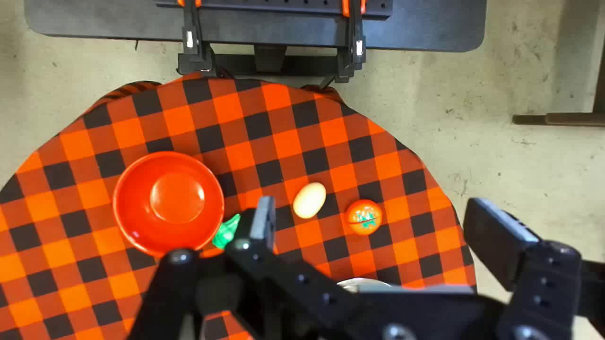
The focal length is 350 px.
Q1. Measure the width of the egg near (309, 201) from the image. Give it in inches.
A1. I'd estimate 1.8 inches.

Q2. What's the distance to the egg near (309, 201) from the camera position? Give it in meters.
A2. Close to 0.566 meters.

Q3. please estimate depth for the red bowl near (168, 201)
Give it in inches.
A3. Close to 22.7 inches.

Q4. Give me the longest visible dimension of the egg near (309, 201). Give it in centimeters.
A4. My estimate is 6.7 centimeters.

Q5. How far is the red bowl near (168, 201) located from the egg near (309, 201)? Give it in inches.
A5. I'd say 9.2 inches.

